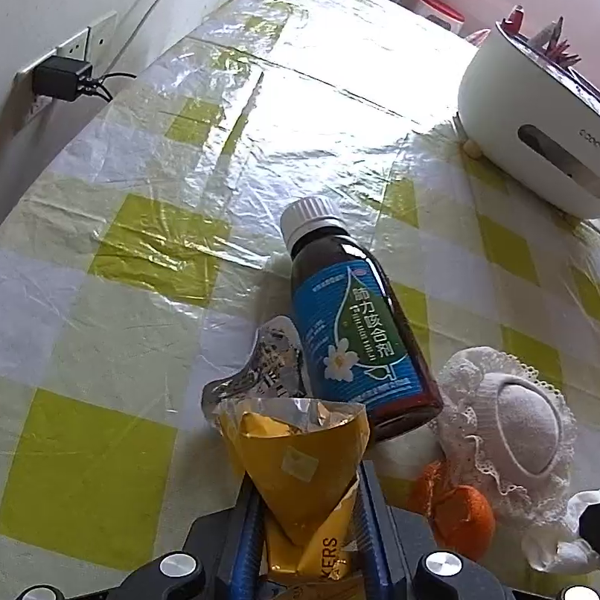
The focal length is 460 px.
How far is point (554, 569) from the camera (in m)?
0.171
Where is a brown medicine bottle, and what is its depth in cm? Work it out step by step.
Position in the image: (353, 327)
Opposite edges: (302, 338), (395, 296)
Size in pixels = sqrt((395 - 302)**2 + (338 - 296)**2) = 102 px
Actual size ~ 4.1 cm
Distance from the camera = focal length * actual size / size in pixels = 460 * 4.1 / 102 = 18.5 cm
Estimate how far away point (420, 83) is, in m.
0.433
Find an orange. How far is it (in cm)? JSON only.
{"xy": [457, 513], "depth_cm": 15.2}
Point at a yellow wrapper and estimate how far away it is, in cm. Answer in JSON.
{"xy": [301, 476], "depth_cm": 9.5}
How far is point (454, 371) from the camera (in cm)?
19.0
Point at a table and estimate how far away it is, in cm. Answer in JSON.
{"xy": [126, 237], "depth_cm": 19.4}
